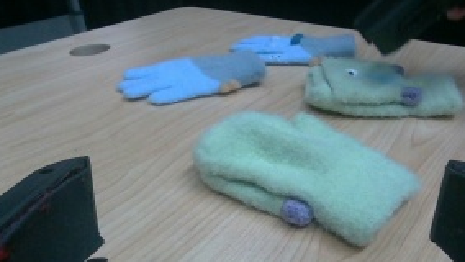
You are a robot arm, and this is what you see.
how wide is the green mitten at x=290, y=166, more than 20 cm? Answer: No
